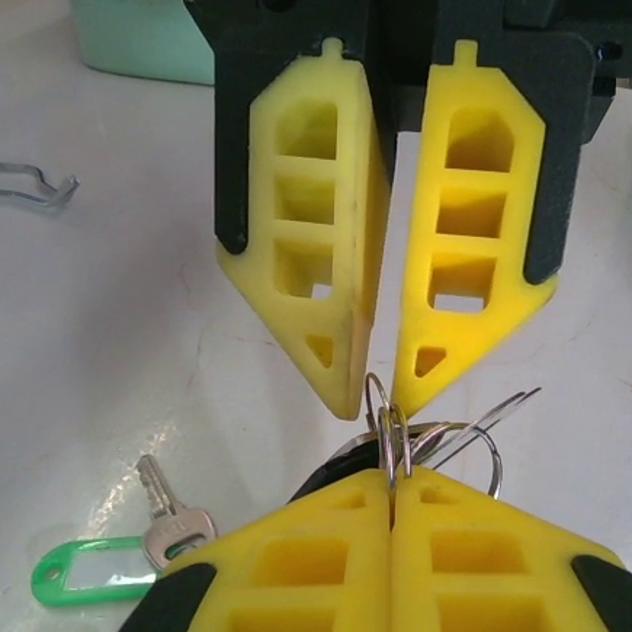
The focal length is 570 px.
To push the silver key near (182,528) toward the green tag near (82,571), which side of the silver key near (182,528) does my hand go on, right or left, from the camera's view?
Right

For a person facing the camera, which one is on their right, the silver key near (182,528) or the green tag near (82,571)?
The green tag

